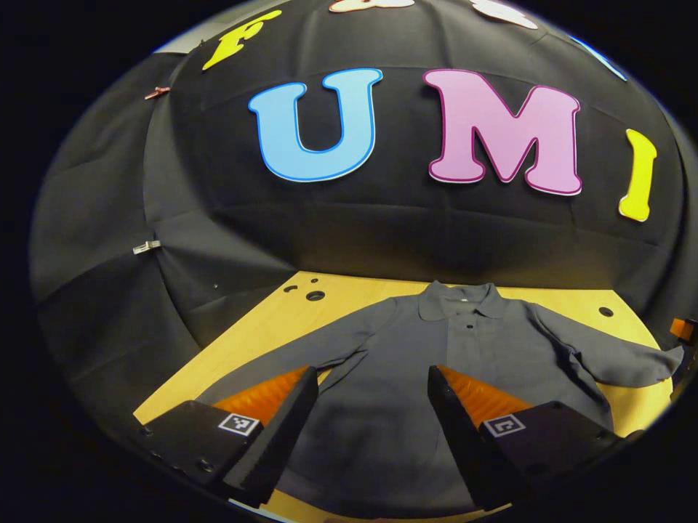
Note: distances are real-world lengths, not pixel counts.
Distance (the spot at [379, 142], the spot at [542, 281])	57.2 centimetres
the spot at [542, 281] range from camera	46.5 centimetres
the spot at [395, 387] camera distance	31.2 centimetres
the spot at [535, 370] distance to camera	26.1 centimetres
estimated depth of the spot at [227, 285]	75.9 centimetres
depth reading for the spot at [424, 99]	33.2 centimetres
